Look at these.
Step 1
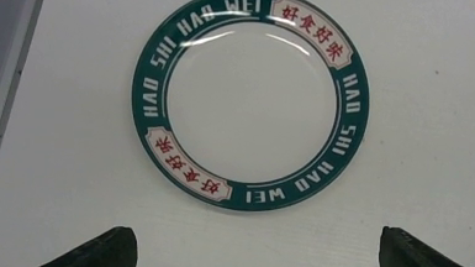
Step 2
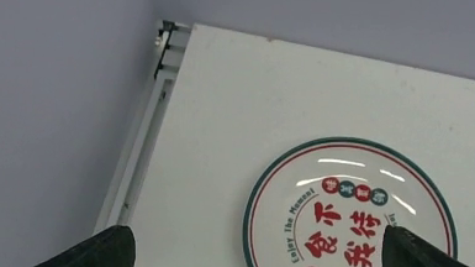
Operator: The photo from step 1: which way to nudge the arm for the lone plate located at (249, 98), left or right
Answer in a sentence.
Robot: The lone plate located at (249, 98) lies to the gripper's left.
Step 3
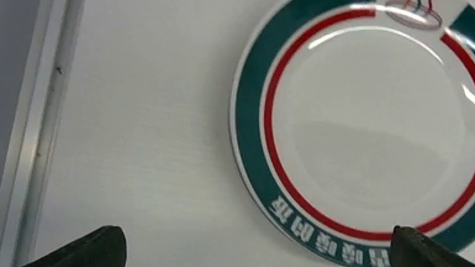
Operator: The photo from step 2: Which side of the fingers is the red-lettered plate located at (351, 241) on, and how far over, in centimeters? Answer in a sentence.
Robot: Taken left-right from the claw, the red-lettered plate located at (351, 241) is located 7.8 cm right.
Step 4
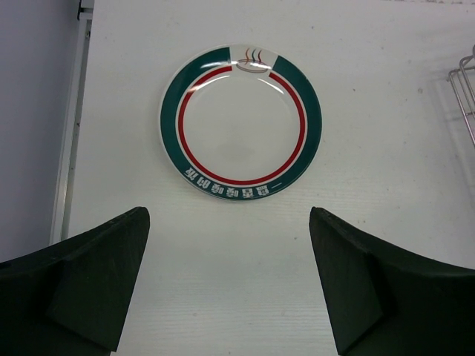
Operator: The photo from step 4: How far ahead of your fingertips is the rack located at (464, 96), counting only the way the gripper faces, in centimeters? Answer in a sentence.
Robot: In the gripper's forward direction, the gap from the tips to the rack located at (464, 96) measures 27.1 cm.
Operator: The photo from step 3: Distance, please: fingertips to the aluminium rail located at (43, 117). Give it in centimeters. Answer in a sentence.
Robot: Distance from the claw tips to the aluminium rail located at (43, 117) is estimated at 23.9 cm.
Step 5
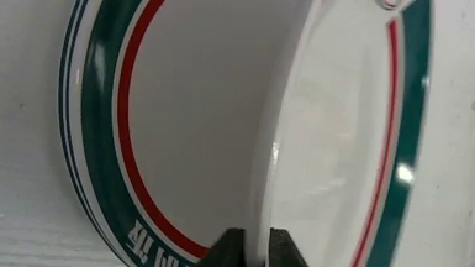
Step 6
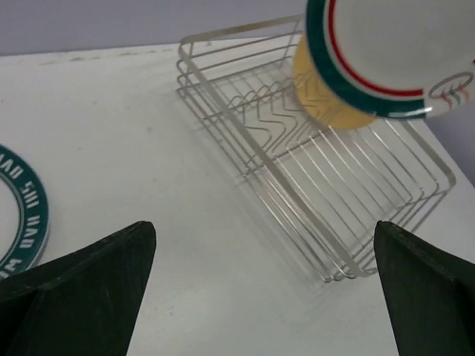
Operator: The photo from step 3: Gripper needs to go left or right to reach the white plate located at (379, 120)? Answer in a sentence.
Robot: To bring the tool in line with the white plate located at (379, 120), nudge it right.
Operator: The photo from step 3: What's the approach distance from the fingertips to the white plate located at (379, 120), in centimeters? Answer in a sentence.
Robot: Projected onto the approach axis, the distance from the fingertips to the white plate located at (379, 120) comes to 16.2 cm.
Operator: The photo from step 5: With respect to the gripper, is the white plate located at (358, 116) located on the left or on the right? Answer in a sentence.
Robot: To grasp the white plate located at (358, 116), the jaws have to slide right.
